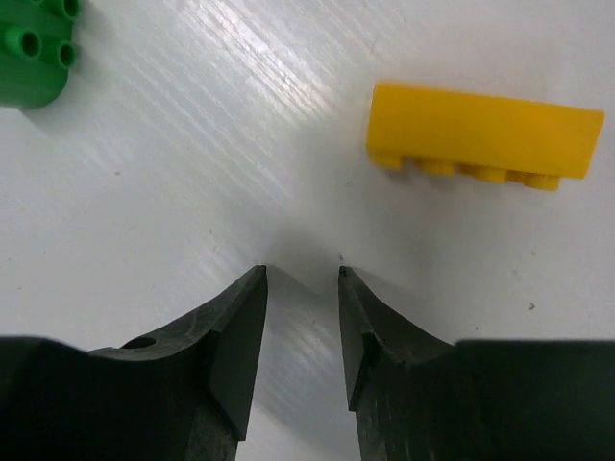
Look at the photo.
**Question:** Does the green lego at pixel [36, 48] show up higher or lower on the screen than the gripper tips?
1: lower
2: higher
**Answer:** 2

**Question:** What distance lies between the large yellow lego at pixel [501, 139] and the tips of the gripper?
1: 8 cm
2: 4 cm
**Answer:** 1

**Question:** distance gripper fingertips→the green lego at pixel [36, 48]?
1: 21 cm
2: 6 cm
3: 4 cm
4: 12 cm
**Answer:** 4

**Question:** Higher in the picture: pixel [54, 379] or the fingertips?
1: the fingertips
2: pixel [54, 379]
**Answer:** 1

